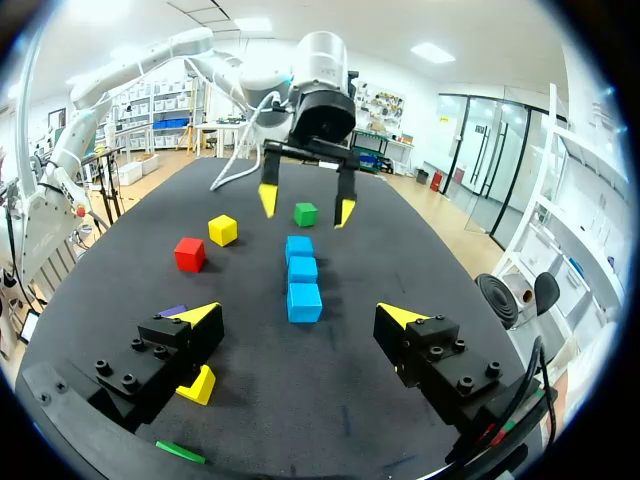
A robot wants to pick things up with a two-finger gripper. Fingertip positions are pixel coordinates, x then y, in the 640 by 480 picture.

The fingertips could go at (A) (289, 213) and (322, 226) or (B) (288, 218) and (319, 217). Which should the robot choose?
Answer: B

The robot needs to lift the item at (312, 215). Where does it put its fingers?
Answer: [[288, 220], [320, 217]]

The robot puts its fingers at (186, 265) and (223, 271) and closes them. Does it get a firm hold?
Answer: No

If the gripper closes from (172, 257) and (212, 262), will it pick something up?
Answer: Yes

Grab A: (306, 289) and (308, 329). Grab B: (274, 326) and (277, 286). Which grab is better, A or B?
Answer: A

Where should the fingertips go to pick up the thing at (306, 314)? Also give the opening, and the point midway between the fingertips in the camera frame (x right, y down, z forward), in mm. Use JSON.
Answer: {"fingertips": [[277, 306], [325, 308]], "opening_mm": 51, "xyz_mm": [-5, 79, 212]}

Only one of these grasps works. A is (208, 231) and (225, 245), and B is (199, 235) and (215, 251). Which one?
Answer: A

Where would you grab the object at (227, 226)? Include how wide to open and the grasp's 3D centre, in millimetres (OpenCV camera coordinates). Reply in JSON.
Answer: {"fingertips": [[207, 231], [233, 243]], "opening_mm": 51, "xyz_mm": [-126, 6, 290]}

